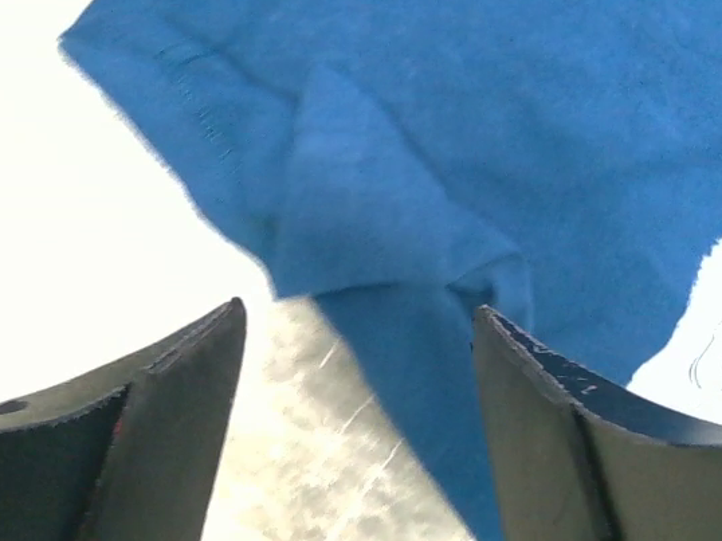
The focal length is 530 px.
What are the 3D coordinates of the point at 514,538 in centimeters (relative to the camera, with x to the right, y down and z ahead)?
(3.0, 5.2, 10.2)

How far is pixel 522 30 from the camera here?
204 millimetres

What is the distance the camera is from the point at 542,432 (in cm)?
8.4

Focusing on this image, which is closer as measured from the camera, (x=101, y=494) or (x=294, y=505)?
(x=101, y=494)

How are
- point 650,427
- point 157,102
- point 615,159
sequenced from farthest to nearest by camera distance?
point 615,159, point 157,102, point 650,427

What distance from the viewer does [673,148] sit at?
0.705 feet

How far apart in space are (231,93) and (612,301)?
0.176 metres

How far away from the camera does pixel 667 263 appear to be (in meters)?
0.221

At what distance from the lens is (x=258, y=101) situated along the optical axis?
197 mm

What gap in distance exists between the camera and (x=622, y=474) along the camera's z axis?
2.22 inches

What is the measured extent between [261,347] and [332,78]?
108 mm

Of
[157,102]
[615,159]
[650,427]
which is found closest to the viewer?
[650,427]

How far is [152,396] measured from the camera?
9.1 cm

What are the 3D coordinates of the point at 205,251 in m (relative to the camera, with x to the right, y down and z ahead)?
(-0.060, -0.007, 0.204)

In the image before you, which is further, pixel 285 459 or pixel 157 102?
pixel 285 459

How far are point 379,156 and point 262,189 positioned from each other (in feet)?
0.153

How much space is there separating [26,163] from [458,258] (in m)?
0.167

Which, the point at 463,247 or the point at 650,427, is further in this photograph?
the point at 463,247

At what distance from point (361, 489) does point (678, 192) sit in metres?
0.184

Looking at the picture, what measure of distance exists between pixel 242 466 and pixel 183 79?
15.2 centimetres

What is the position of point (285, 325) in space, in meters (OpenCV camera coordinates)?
(-0.030, 0.022, 0.210)

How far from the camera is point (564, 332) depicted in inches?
8.62

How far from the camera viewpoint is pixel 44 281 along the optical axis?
200mm
